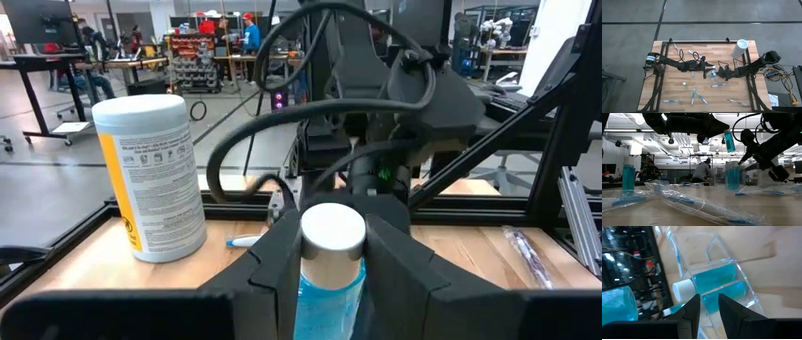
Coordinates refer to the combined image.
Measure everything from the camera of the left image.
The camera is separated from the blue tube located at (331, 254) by 0.09 m.
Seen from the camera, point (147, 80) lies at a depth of 4.67 m.
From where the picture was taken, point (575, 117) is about 0.41 m away.
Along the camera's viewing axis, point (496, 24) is 4.74 m out.
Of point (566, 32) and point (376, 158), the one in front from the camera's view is point (376, 158).
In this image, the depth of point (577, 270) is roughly 0.40 m.
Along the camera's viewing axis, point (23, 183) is 2.62 m out.
